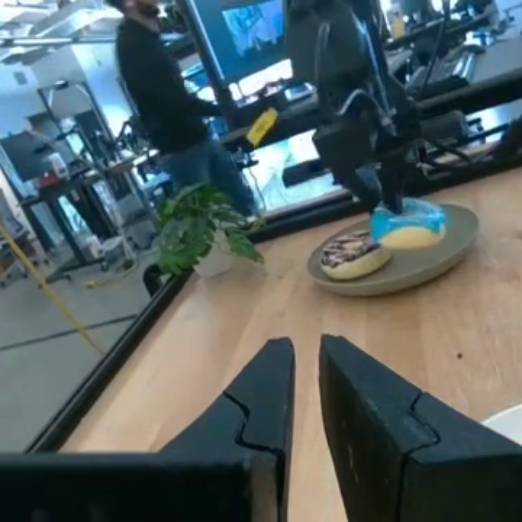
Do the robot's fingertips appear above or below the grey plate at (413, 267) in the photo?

below

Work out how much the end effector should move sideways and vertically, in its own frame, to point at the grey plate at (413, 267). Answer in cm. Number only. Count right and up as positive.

[+15.4, -11.6]

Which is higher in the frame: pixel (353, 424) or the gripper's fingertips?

the gripper's fingertips

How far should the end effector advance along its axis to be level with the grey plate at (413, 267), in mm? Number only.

371

